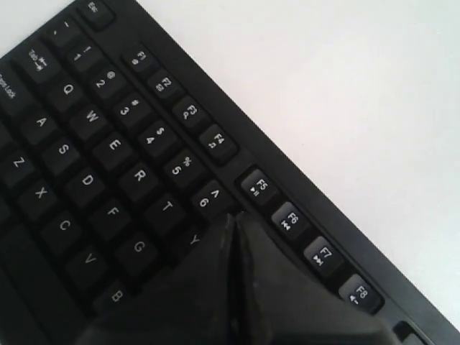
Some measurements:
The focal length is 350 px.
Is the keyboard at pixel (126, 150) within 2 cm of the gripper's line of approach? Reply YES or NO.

NO

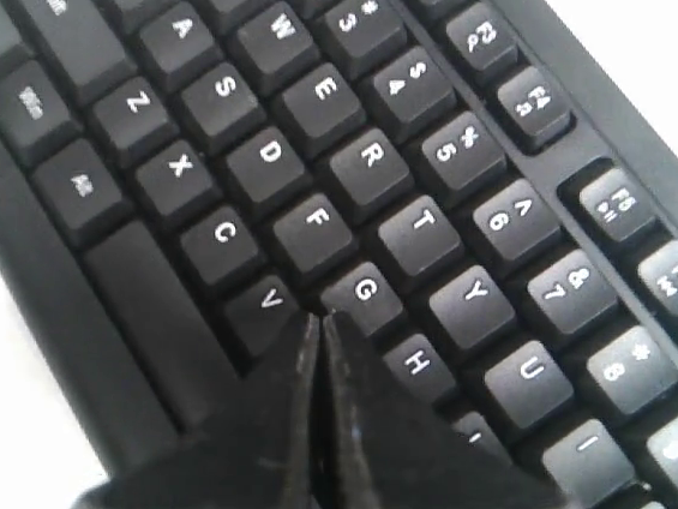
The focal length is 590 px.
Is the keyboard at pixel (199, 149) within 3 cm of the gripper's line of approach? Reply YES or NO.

NO

